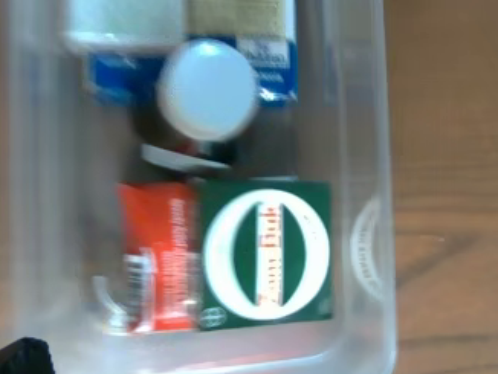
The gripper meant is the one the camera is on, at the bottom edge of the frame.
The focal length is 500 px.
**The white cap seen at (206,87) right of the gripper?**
Nope.

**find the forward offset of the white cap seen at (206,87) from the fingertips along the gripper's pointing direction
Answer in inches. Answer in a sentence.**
Counting only the direction the gripper points, the white cap seen at (206,87) is ahead of the jaw tips by 3.3 inches.

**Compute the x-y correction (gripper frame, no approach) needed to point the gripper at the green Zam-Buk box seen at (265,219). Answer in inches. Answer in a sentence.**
To center the green Zam-Buk box seen at (265,219) on the tool axis, the gripper moves 0.2 inches to the left and 1.6 inches down.

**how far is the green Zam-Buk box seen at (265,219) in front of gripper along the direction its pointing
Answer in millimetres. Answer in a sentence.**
The approach-axis offset between the TCP and the green Zam-Buk box seen at (265,219) is 126 millimetres.

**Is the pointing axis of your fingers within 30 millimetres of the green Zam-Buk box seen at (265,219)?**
Nope.

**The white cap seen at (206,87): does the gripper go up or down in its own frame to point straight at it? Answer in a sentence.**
In the gripper's frame, pointing straight at the white cap seen at (206,87) requires the gripper to move up.

